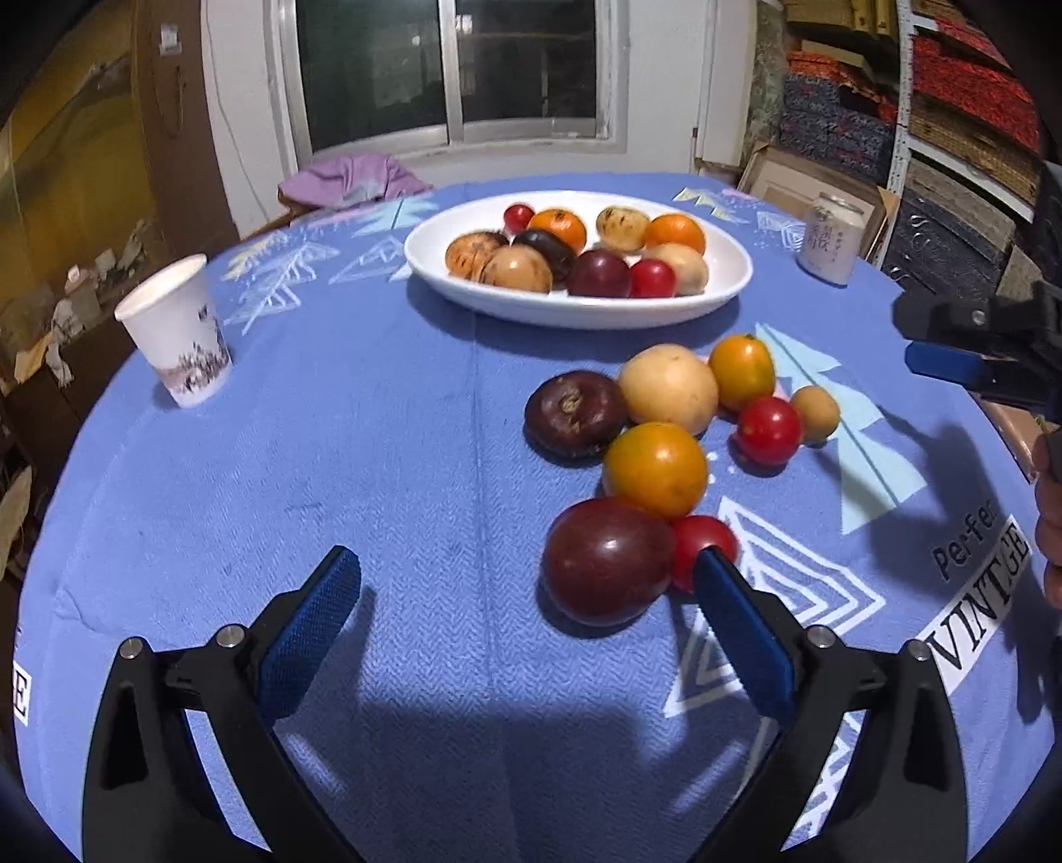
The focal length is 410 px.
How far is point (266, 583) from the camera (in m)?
0.129
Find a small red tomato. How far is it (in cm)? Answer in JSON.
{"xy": [768, 435], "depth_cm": 14.8}
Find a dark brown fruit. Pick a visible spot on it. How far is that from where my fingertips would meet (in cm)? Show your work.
Where the fingertips would meet: pixel (524, 544), depth ≈ 13.1 cm
Dark brown fruit: pixel (577, 411), depth ≈ 16.2 cm
Ahead = object depth - fingertip depth = 16.2 - 13.1 = 3.1 cm
Right of the fingertips ≈ 2.1 cm
Down from the fingertips ≈ -4.5 cm
Distance = sqrt(ahead^2 + right^2 + down^2) = sqrt(3.1^2 + 2.1^2 + (-4.5)^2) = 5.9 cm
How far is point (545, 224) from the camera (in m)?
0.264
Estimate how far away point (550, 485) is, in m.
0.162
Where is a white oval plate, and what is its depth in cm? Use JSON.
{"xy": [728, 259], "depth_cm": 26.5}
